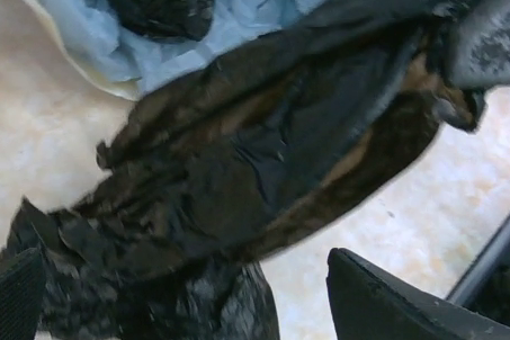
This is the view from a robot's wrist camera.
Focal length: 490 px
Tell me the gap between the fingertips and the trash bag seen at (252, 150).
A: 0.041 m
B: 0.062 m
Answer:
A
